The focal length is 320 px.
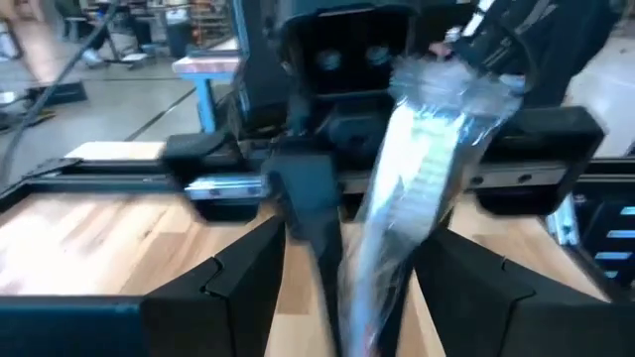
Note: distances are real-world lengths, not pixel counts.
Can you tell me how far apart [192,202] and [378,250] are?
0.115 m

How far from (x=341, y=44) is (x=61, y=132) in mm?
3593

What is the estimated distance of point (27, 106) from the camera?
326.6 centimetres

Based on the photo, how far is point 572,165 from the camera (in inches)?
4.94

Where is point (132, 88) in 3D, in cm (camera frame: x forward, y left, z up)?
(402.0, 236.2, 117.2)

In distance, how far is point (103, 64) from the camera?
15.943ft

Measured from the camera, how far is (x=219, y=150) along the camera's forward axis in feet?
0.473

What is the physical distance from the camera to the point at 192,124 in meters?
2.935

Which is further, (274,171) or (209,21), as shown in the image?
(209,21)

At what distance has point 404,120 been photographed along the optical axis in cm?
7.4

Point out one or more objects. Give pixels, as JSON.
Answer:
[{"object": "clear wrapper", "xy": [407, 188]}]

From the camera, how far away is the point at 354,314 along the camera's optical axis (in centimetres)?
9.0

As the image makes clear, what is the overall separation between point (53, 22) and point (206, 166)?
5.740m

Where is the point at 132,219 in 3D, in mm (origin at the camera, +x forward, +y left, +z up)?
(431, 253, -51)

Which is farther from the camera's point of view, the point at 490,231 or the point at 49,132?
the point at 49,132

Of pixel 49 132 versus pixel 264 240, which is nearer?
pixel 264 240

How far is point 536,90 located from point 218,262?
436 mm

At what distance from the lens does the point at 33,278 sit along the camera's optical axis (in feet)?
1.134
